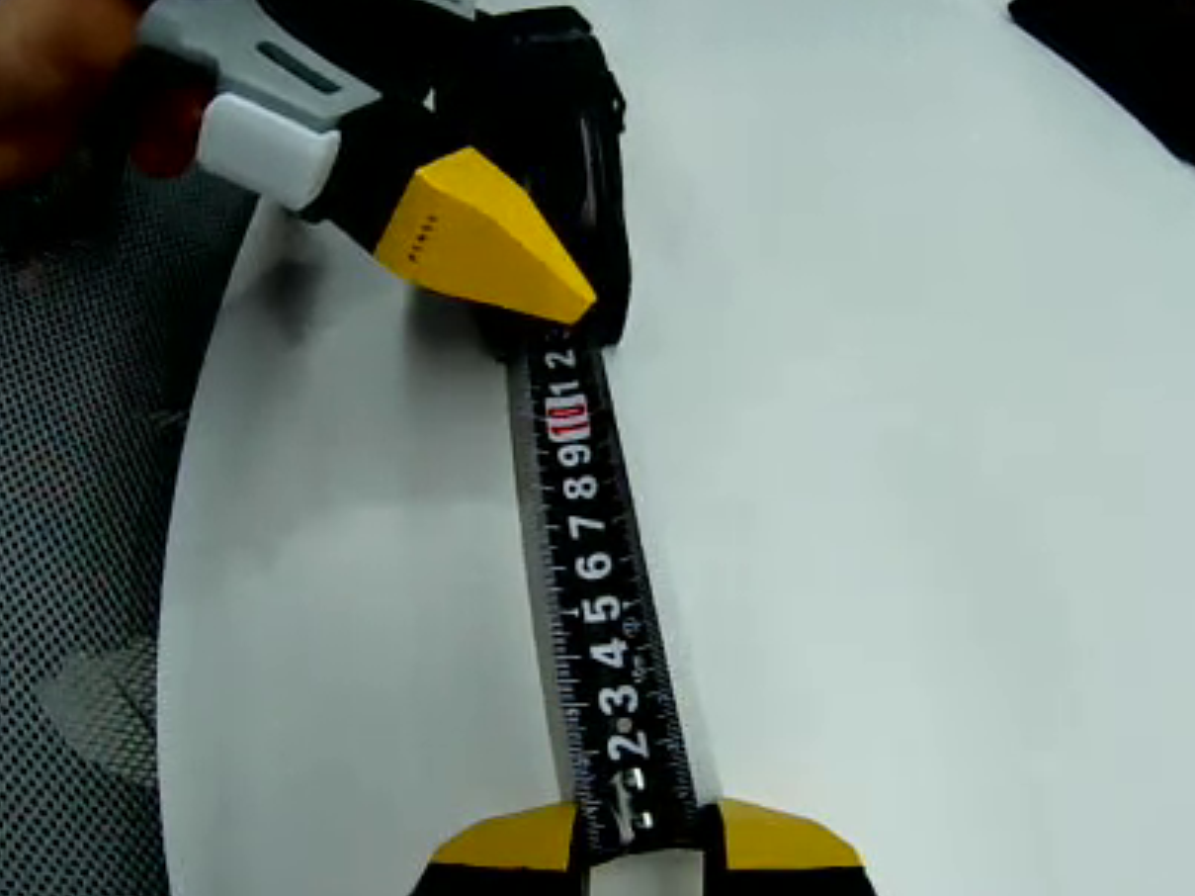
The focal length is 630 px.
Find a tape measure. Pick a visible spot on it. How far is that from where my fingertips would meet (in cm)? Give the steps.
Where the fingertips would meet: at (665, 780), depth ≈ 12.5 cm
Tape measure: at (597, 627), depth ≈ 12.5 cm
Ahead = object depth - fingertip depth = 12.5 - 12.5 = 0.0 cm
Right of the fingertips ≈ -1.4 cm
Down from the fingertips ≈ -3.5 cm
Distance = sqrt(ahead^2 + right^2 + down^2) = sqrt(0.0^2 + (-1.4)^2 + (-3.5)^2) = 3.8 cm
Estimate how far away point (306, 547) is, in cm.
15.5
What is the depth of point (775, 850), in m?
0.08
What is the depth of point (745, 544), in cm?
15.3
